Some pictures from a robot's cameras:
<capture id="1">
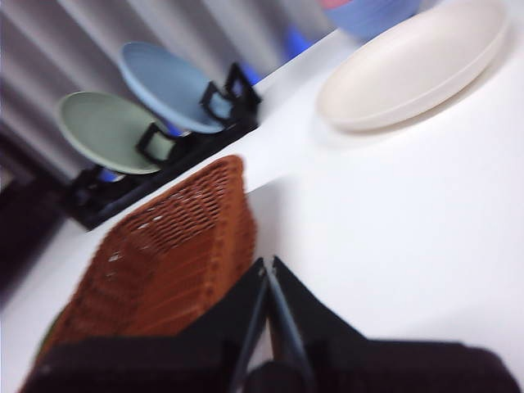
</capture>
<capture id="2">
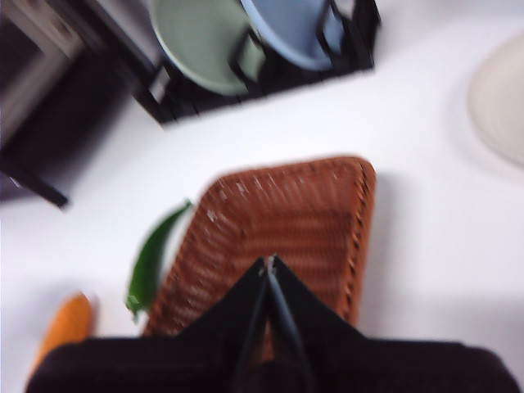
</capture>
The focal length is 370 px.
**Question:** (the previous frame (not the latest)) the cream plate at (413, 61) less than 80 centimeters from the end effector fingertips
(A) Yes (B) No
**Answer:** A

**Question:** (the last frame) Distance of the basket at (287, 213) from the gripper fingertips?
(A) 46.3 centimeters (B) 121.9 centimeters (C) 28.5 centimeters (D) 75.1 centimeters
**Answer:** C

